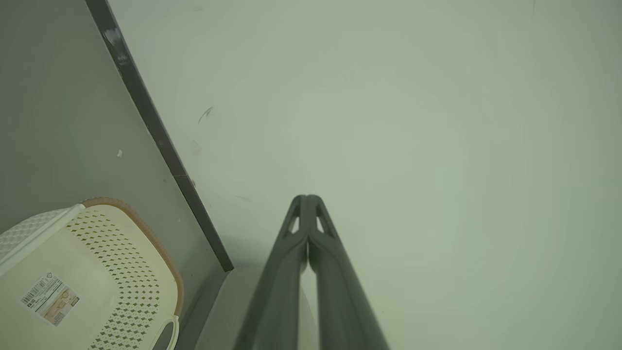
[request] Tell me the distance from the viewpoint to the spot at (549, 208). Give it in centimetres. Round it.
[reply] 49 cm
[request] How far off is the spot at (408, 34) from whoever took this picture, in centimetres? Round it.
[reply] 39 cm
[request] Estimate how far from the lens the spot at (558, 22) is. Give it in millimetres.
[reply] 335 mm
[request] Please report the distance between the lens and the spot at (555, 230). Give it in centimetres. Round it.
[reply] 51 cm
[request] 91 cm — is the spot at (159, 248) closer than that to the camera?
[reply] yes
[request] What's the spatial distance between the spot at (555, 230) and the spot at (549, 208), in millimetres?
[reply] 72 mm
